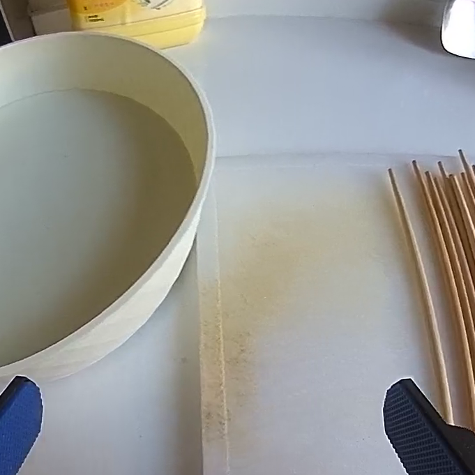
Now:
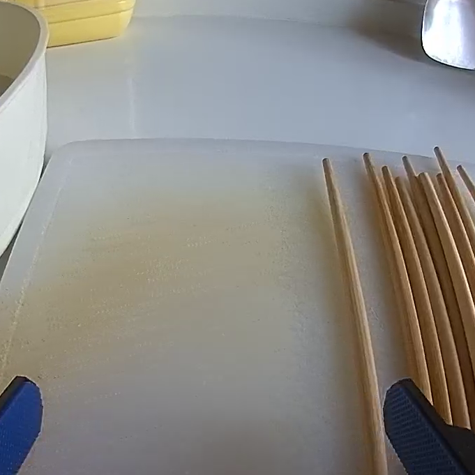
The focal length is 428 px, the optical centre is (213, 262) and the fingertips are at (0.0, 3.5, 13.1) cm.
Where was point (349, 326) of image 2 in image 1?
[423, 316]
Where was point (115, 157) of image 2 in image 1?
[245, 171]
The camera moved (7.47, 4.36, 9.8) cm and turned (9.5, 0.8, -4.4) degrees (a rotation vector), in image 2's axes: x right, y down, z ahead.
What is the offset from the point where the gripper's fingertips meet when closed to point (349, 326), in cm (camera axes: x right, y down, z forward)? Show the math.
Same point in image 1: (423, 316)
Lens distortion: too large to triangulate
Depth ≈ 15.7 cm
Right of the camera ≈ 5.2 cm
Down from the camera ≈ 2.5 cm
Offset = (right, down, depth) − fingertips = (5.2, 2.5, 15.7) − (0.0, 3.5, 13.1) = (5.2, -1.0, 2.6) cm
Between the fingers? no
